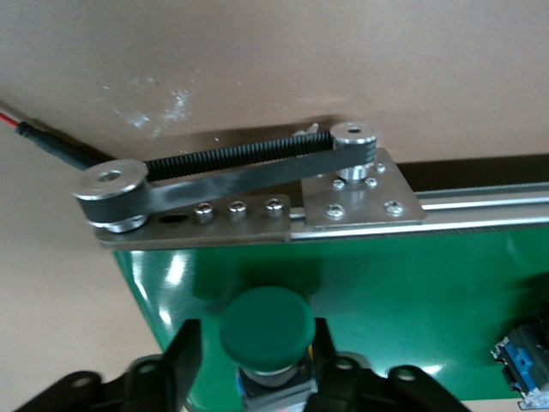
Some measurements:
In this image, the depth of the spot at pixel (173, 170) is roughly 14.3 centimetres.
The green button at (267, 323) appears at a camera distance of 13.4 centimetres.
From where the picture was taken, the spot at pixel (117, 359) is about 30.6 centimetres away.
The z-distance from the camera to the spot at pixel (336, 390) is 9.7 centimetres.
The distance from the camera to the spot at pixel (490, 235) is 13.4 centimetres.
